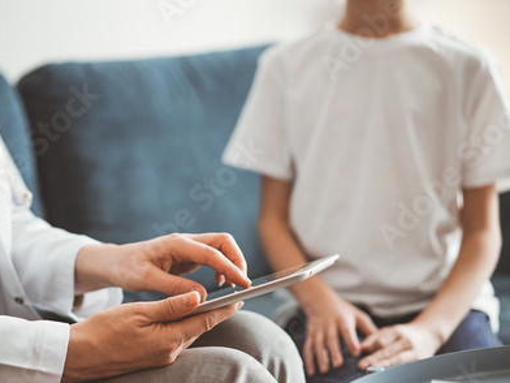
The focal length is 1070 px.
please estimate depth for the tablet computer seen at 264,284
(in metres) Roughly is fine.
1.2
